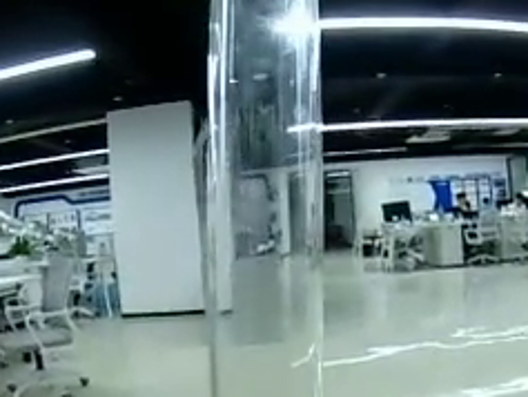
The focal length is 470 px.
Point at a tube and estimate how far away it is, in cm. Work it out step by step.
Location: (261, 65)
Edge pixels: (212, 332), (321, 332)
Apparent span = 321 - 212 = 109 px
Actual span ≈ 2.1 cm
Distance from the camera = focal length × actual span / apparent span = 470 × 2.1 / 109 = 9.1 cm
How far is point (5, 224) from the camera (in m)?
4.044
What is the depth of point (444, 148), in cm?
528.1
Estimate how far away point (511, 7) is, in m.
3.065
